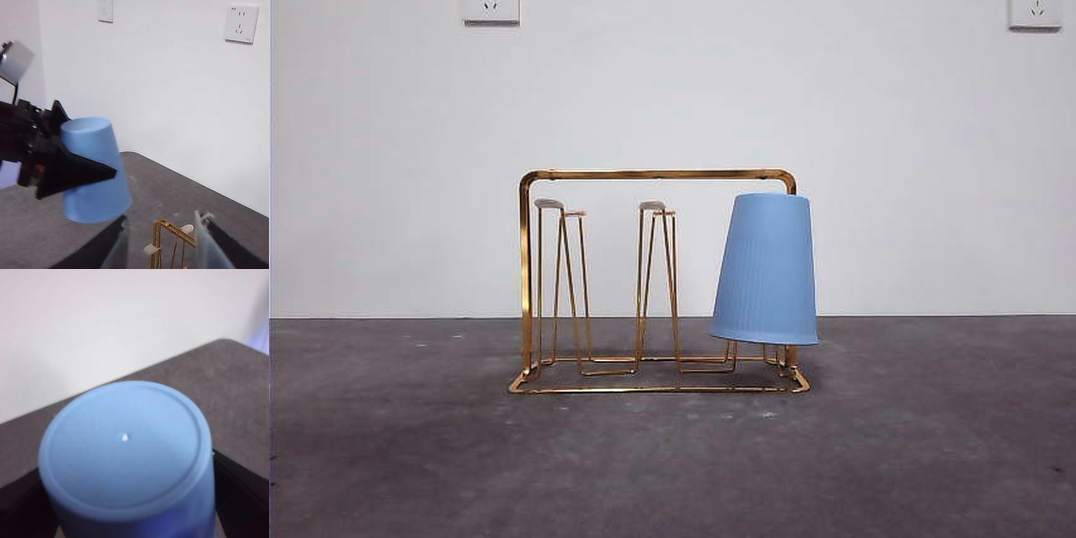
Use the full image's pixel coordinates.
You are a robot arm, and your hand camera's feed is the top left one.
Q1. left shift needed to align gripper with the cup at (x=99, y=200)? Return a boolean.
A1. True

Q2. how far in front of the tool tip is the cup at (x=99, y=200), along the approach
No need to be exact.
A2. Still 20 cm.

